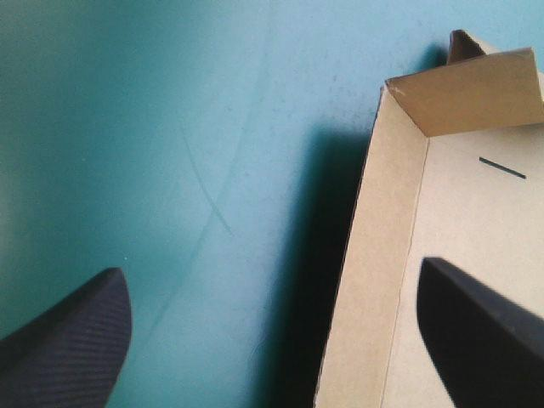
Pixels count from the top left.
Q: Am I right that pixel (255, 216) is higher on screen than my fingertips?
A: yes
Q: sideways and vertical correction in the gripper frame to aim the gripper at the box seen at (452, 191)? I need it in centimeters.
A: right: 16.1; down: 6.6
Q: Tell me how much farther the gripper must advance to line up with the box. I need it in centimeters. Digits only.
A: 23.9
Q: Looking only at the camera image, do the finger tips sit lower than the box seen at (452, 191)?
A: yes
